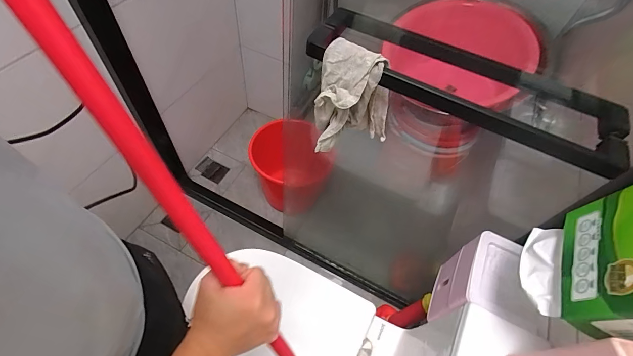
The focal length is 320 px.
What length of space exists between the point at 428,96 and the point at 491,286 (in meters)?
0.393

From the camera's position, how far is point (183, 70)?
6.088 ft

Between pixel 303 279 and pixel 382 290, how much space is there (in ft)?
1.683

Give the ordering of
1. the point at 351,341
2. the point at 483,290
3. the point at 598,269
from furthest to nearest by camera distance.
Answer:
the point at 351,341 → the point at 483,290 → the point at 598,269

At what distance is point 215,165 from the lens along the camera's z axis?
156.3 centimetres

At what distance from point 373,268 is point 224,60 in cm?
126.3

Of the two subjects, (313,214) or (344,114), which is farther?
(313,214)

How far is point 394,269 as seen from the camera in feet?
4.043

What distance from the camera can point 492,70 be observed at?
0.506 metres

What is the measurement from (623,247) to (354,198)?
0.881 m

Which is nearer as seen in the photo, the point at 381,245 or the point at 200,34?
the point at 381,245

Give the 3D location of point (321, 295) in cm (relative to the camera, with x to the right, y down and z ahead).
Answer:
(1.4, 31.7, 85.9)

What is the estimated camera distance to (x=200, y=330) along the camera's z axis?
1.113ft

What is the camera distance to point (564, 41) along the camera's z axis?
35.26 inches

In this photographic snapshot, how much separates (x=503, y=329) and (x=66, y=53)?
669 millimetres

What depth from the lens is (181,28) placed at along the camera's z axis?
174.5cm

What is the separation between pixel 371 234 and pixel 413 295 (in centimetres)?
27.1

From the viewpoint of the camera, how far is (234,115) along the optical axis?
1.804 metres

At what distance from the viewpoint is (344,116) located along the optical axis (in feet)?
1.660

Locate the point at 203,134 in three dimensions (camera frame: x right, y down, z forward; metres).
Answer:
(-0.676, -0.259, 1.898)

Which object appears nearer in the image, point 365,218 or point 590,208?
point 590,208

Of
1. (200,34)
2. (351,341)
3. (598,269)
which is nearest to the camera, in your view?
(598,269)

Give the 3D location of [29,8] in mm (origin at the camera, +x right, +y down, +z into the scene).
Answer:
(-168, -99, 186)
